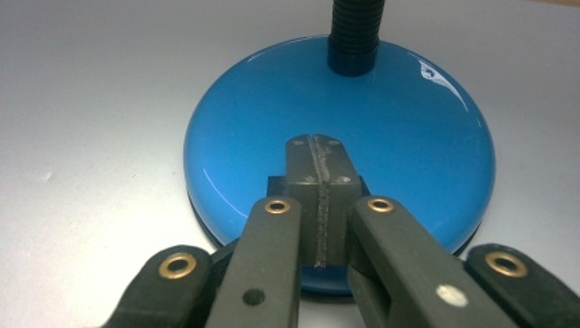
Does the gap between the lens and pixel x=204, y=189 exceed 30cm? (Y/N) N
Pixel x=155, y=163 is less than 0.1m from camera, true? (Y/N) N
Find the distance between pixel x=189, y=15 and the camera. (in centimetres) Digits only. 23.5
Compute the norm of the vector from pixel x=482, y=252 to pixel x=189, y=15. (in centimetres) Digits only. 25.2
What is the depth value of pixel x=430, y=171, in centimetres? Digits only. 11.6
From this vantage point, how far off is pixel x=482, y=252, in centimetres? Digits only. 5.9
